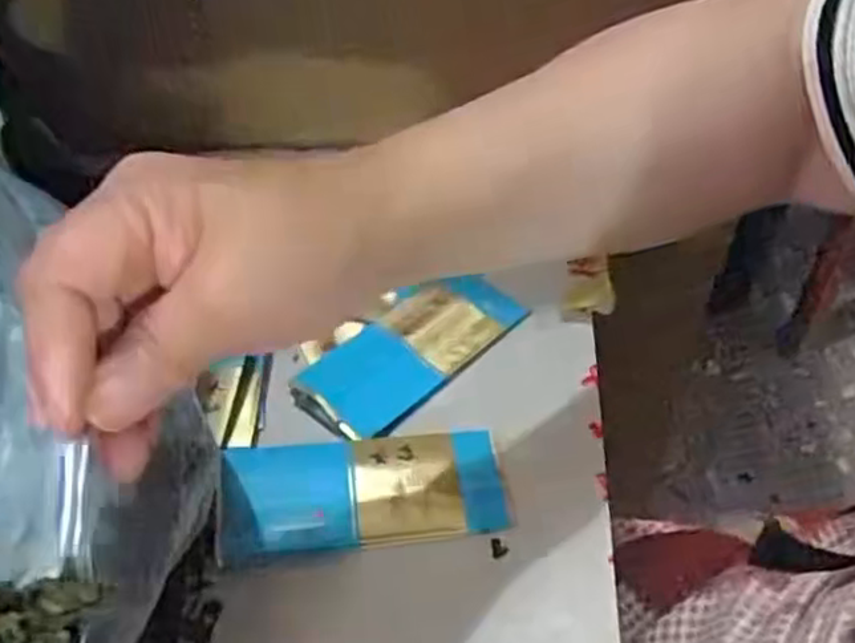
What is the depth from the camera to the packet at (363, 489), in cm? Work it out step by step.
Edge pixels: (217, 511), (506, 489)
Actual span across the line of sight: about 13.0 cm
Span in pixels = sqrt((506 - 217)^2 + (511 - 489)^2) = 290 px
Focal length: about 880 px
Distance from the camera = focal length * actual span / span in pixels = 880 * 13.0 / 290 = 39.4 cm
